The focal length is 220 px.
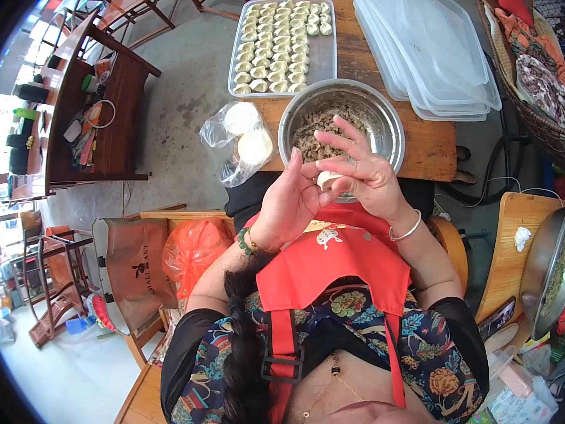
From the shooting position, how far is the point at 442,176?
441 millimetres

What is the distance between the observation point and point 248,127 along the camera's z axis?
446mm

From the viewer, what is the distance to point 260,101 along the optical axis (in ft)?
1.564

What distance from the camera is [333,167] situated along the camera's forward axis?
0.250 metres

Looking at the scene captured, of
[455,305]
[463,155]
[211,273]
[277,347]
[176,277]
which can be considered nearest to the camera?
[277,347]

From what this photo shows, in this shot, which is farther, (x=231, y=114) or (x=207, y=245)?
(x=207, y=245)

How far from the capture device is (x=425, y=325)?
188mm

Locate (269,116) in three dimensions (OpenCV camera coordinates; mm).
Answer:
(-33, -226, 481)

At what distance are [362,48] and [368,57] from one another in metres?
0.035

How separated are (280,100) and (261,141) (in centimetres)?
13.0

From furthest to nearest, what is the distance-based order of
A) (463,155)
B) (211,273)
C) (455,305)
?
(463,155), (211,273), (455,305)

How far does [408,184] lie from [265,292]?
0.438 m

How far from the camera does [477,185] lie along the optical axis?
89.4 cm

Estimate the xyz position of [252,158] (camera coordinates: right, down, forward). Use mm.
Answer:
(-63, -111, 439)

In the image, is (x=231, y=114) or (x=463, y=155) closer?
(x=231, y=114)

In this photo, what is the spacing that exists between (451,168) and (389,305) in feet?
1.471

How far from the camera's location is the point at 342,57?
1.433 ft

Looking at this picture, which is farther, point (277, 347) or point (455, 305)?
point (455, 305)

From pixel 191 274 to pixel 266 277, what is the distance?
374 millimetres

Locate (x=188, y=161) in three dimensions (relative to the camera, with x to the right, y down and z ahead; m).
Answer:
(-0.519, -0.274, 1.097)

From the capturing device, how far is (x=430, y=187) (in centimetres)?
49.3

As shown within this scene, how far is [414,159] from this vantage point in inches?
17.58

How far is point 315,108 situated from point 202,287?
43.0cm
